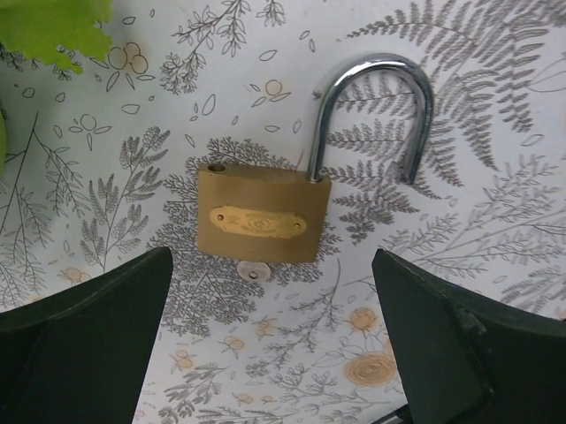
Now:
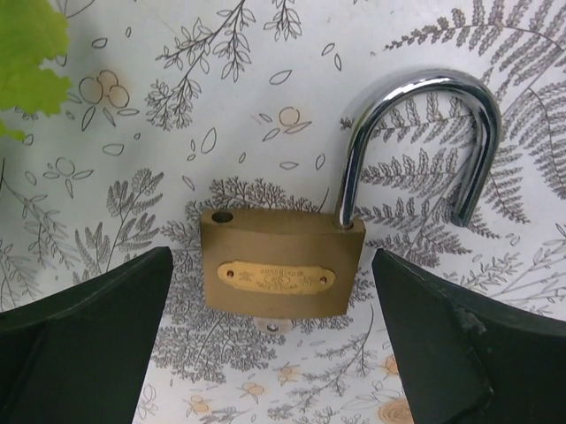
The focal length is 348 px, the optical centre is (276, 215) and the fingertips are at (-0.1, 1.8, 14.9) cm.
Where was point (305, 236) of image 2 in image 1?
[283, 186]
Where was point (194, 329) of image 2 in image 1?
[184, 280]
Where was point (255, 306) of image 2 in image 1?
[239, 249]
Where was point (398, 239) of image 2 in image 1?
[359, 197]
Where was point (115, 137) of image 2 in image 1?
[133, 98]
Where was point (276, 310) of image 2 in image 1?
[257, 253]
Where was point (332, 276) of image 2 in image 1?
[304, 223]
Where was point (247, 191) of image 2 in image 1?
[237, 149]
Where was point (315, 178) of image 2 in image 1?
[292, 141]
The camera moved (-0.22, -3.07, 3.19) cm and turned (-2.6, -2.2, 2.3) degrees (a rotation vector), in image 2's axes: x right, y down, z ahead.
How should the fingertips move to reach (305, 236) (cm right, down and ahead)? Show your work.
In image 1: (283, 186)
Lens distortion: small
With the camera's turn undone = (283, 186) rotated by (2.6, 2.2, -2.3) degrees = (295, 169)
Shift in y = 169 - 236 = -67 px
Pixels from centre = 169 - 215 = -46 px
Depth = (focal length * move down - pixels from centre * move ahead) / shift = (348 * (-3.07) - (-46) * 3.19) / (-67) = (-1068.36 - (-146.74)) / (-67) = -921.62 / (-67) = 13.8 cm
Right of the camera = (x - centre x) * depth / focal length = (305 - 276) * 13.8 / 348 = 1.2 cm
Down from the camera = (y - centre y) * depth / focal length = (236 - 215) * 13.8 / 348 = 0.8 cm
Offset = (right, down, depth) - fingertips = (1.2, 0.8, 13.8) - (-0.1, 1.8, 14.9) = (1.3, -1.0, -1.1) cm
Between the fingers? maybe
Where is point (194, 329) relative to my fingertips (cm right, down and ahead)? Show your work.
In image 1: (184, 280)
Lens distortion: small
With the camera's turn undone = (184, 280) rotated by (2.6, 2.2, -2.3) degrees = (201, 267)
Shift in y = 267 - 329 = -62 px
Pixels from centre = 267 - 215 = 52 px
Depth = (focal length * move down - pixels from centre * move ahead) / shift = (348 * (-3.07) - 52 * 3.19) / (-62) = (-1068.36 - 165.88) / (-62) = -1234.24 / (-62) = 19.9 cm
Right of the camera = (x - centre x) * depth / focal length = (194 - 276) * 19.9 / 348 = -4.7 cm
Down from the camera = (y - centre y) * depth / focal length = (329 - 215) * 19.9 / 348 = 6.5 cm
Offset = (right, down, depth) - fingertips = (-4.7, 6.5, 19.9) - (-0.1, 1.8, 14.9) = (-4.6, 4.7, 5.0) cm
Between the fingers? no
